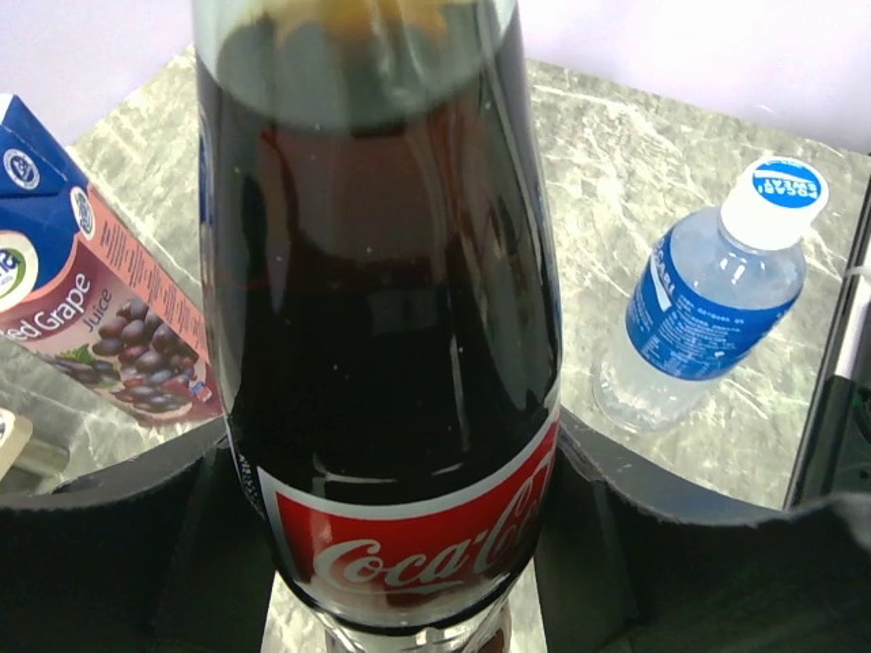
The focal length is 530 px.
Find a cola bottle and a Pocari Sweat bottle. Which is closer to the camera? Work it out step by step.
Cola bottle: at (379, 268), depth ≈ 6.1 cm
Pocari Sweat bottle: at (724, 272), depth ≈ 22.1 cm
Depths: 6.1 < 22.1
Closer to the camera: cola bottle
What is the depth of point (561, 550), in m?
0.10
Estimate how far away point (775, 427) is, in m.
0.36
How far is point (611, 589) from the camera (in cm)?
7.1
